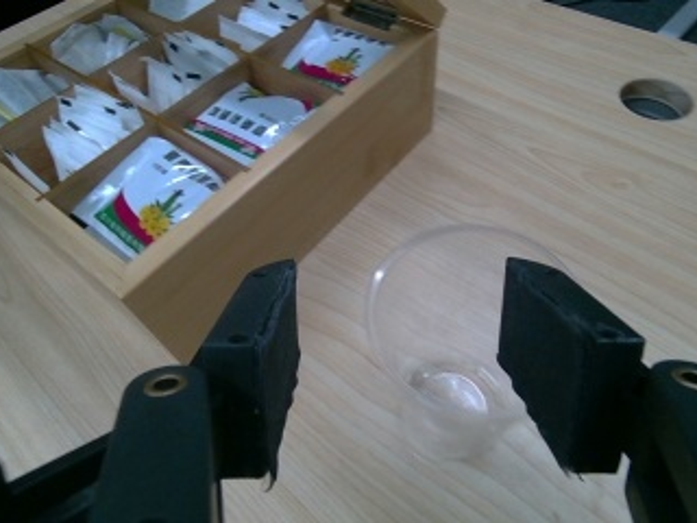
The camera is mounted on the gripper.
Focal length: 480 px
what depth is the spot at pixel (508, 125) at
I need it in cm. 33.5
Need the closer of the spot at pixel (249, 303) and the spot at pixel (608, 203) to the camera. spot at pixel (249, 303)
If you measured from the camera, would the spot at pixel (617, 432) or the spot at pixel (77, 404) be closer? spot at pixel (617, 432)
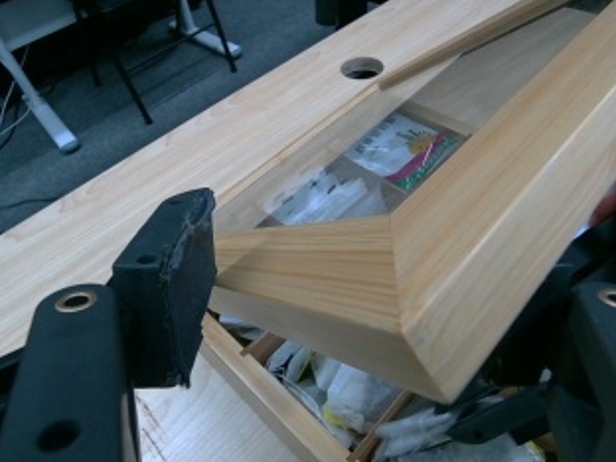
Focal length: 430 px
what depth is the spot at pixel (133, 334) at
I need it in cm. 8.1
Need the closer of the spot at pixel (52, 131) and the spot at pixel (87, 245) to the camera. spot at pixel (87, 245)
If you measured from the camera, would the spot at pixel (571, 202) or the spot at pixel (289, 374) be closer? spot at pixel (571, 202)
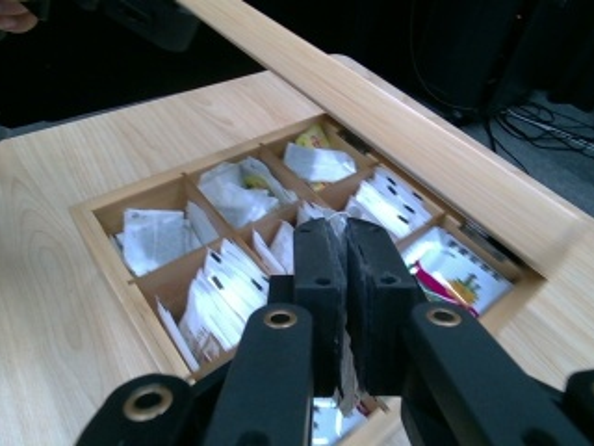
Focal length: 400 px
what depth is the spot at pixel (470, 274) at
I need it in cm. 26.6
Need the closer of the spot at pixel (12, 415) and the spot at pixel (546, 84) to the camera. spot at pixel (12, 415)
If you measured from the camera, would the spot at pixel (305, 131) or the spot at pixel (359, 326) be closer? spot at pixel (359, 326)
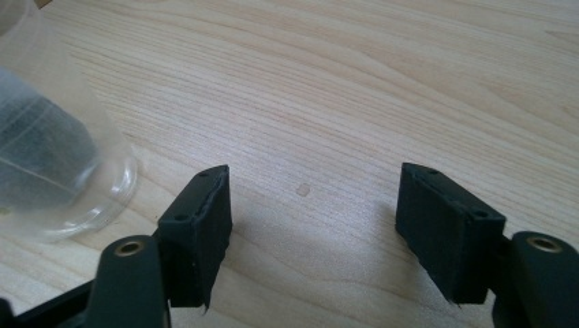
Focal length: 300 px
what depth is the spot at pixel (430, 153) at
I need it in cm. 12.3
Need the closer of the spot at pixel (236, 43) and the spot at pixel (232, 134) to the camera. spot at pixel (232, 134)
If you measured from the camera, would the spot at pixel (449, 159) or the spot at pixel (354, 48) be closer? spot at pixel (449, 159)
